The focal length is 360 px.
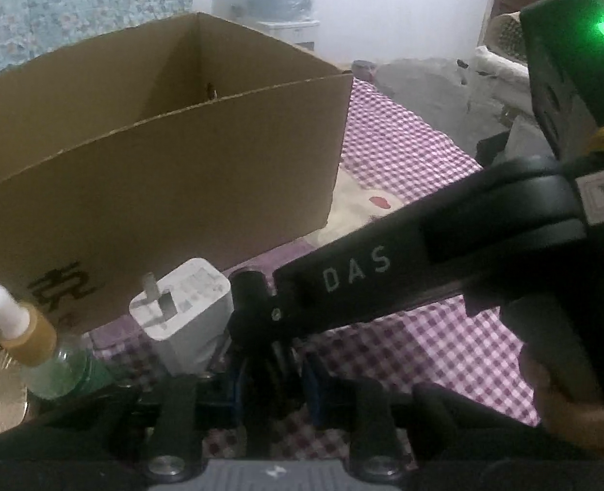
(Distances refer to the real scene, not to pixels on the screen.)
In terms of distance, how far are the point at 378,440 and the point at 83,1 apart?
140.7 centimetres

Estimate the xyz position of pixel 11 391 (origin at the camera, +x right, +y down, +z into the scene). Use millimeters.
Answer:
(-142, 69, 123)

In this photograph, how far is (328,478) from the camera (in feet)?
0.182

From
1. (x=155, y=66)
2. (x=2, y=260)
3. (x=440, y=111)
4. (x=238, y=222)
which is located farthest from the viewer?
(x=440, y=111)

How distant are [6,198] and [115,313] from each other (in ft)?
0.352

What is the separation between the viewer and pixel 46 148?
28.1cm

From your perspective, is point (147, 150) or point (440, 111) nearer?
point (147, 150)

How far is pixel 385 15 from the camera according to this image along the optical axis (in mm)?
1647

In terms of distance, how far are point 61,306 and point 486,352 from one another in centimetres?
26.6

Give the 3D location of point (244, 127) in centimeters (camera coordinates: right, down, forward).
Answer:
(-2.7, -5.8, 16.8)

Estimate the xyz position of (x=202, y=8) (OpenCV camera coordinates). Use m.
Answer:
(-0.366, -0.949, 1.157)

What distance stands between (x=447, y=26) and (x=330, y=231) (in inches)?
95.98

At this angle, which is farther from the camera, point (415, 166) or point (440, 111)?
point (440, 111)

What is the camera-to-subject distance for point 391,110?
426 mm

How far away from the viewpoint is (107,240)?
0.162m

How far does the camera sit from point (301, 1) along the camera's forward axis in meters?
1.156

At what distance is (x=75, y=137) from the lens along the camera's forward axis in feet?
0.967

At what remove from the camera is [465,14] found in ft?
6.428

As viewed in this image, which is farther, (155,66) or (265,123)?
(155,66)

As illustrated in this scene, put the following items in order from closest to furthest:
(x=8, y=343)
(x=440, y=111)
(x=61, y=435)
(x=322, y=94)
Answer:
(x=61, y=435) < (x=8, y=343) < (x=322, y=94) < (x=440, y=111)

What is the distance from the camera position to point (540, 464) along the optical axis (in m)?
0.050

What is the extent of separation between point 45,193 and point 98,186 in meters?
0.025

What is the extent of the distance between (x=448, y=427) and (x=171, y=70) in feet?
1.190
